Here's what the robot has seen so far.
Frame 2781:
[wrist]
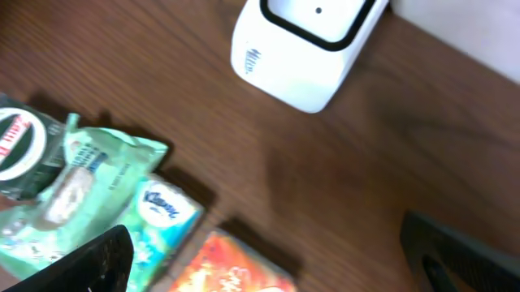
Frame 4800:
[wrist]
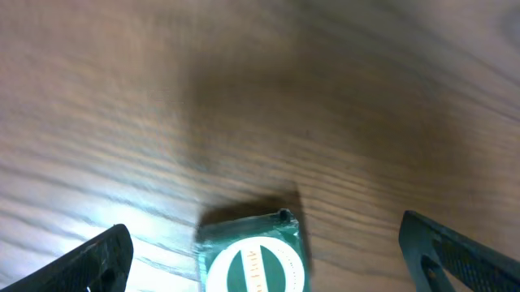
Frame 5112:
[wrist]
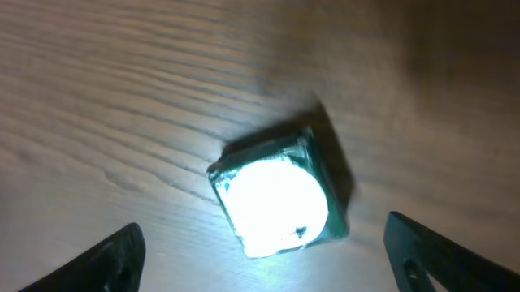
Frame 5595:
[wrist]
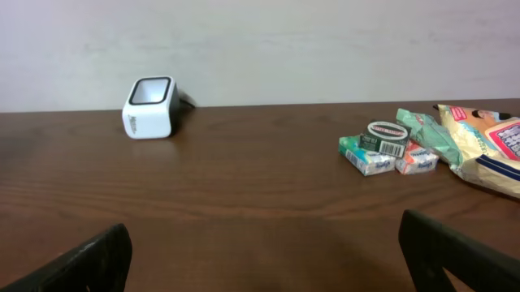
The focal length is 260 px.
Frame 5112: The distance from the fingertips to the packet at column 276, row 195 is 49 mm.
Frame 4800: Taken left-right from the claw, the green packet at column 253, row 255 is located 3 mm to the left.
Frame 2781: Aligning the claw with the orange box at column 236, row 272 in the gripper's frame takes 14 mm to the left and 82 mm down.
